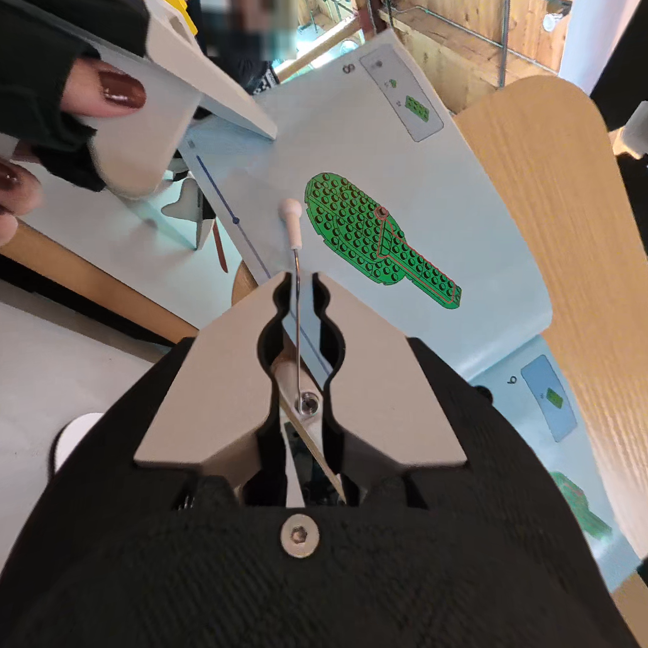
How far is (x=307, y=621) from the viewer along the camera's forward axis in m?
0.04

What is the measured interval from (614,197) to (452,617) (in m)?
0.25

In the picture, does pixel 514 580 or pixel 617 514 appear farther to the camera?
pixel 617 514

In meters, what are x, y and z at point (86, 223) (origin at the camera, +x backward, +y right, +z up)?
(-0.247, -0.189, 0.081)

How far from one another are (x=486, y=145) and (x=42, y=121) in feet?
0.64

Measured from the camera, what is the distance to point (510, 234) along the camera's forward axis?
172 millimetres

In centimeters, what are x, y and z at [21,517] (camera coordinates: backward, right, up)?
(-17.3, -16.2, -10.1)

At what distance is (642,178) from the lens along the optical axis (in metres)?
0.46

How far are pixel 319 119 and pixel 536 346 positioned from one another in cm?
17.3

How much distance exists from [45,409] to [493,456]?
255 mm

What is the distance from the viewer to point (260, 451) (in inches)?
2.85

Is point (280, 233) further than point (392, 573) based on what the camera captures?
Yes

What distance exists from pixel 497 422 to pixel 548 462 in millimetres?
184

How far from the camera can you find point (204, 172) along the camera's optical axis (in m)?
0.15

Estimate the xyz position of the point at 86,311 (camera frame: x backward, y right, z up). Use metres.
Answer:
(-0.270, -0.204, 0.012)

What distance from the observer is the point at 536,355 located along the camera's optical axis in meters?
0.20

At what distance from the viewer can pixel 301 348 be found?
0.16 meters

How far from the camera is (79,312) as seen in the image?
0.863ft

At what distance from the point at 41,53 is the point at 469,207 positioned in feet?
0.57

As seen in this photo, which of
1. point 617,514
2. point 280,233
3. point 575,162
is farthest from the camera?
point 617,514

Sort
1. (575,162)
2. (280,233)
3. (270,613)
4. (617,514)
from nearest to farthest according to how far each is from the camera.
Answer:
(270,613)
(280,233)
(575,162)
(617,514)

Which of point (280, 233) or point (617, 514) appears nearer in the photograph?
point (280, 233)

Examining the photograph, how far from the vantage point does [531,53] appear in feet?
10.57
